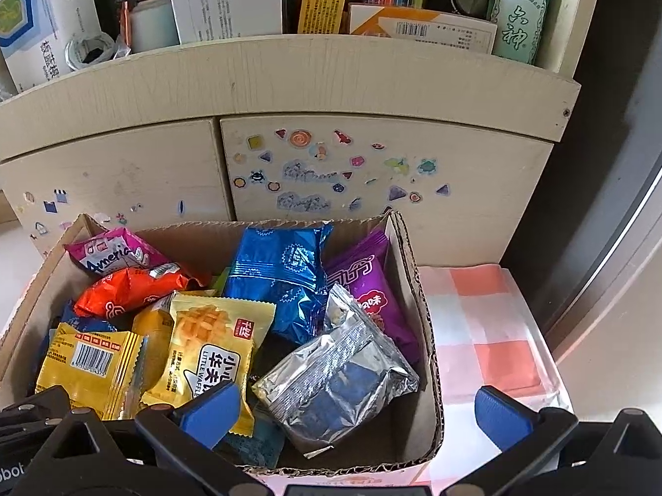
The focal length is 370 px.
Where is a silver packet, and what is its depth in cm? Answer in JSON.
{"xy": [333, 383], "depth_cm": 19.4}
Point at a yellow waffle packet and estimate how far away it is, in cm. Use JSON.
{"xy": [215, 336], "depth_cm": 20.6}
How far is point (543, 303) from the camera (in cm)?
41.3
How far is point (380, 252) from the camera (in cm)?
26.7
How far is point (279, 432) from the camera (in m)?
0.209
